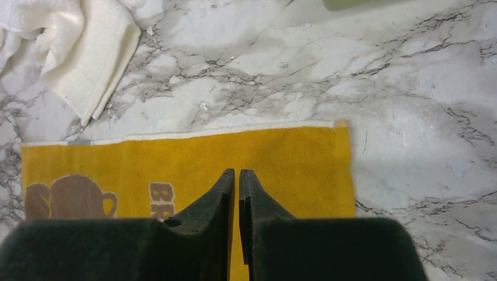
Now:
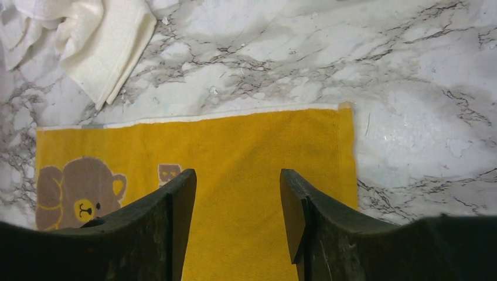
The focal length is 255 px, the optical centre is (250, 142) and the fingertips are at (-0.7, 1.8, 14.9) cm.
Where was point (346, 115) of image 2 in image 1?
[342, 134]
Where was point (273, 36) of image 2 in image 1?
[264, 48]
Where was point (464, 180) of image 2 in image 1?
[466, 202]
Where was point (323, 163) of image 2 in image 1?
[320, 183]
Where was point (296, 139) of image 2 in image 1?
[291, 158]
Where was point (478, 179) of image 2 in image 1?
[481, 200]
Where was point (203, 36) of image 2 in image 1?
[190, 47]
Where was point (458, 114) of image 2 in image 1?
[459, 132]
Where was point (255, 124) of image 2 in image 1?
[248, 142]
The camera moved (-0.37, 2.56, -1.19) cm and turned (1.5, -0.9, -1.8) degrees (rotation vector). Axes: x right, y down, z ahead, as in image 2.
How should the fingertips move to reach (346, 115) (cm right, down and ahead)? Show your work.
Match in image 1: (342, 134)
Lens distortion: small
Without the rotation = (342, 134) rotated by (-1.5, 0.9, 1.8) degrees = (347, 144)
Shift in y = 144 - 115 = 29 px
Pixels from centre = 144 - 142 = 2 px
Depth = (focal length · move down - pixels from centre · move ahead) / shift = (255 · 2.56 - 2 · (-1.19)) / 29 = (652.8 - (-2.38)) / 29 = 655.18 / 29 = 22.6 cm
Right of the camera = (x - centre x) · depth / focal length = (346 - 250) · 22.6 / 255 = 8.5 cm
Down from the camera = (y - centre y) · depth / focal length = (115 - 142) · 22.6 / 255 = -2.4 cm
Offset = (right, down, depth) - fingertips = (8.5, -2.4, 22.6) - (-0.7, 1.8, 14.9) = (9.2, -4.2, 7.7) cm
Between the fingers? no
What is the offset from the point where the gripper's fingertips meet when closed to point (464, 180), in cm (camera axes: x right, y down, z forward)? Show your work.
Match in image 1: (466, 202)
Lens distortion: small
Without the rotation = (466, 202) rotated by (-1.5, 0.9, 1.8) degrees = (472, 217)
Shift in y = 217 - 180 = 37 px
Pixels from centre = 217 - 142 = 75 px
Depth = (focal length · move down - pixels from centre · move ahead) / shift = (255 · 2.56 - 75 · (-1.19)) / 37 = (652.8 - (-89.25)) / 37 = 742.05 / 37 = 20.1 cm
Right of the camera ≈ 17.1 cm
Down from the camera ≈ 3.1 cm
Offset = (right, down, depth) - fingertips = (17.1, 3.1, 20.1) - (-0.7, 1.8, 14.9) = (17.8, 1.3, 5.2) cm
Between the fingers? no
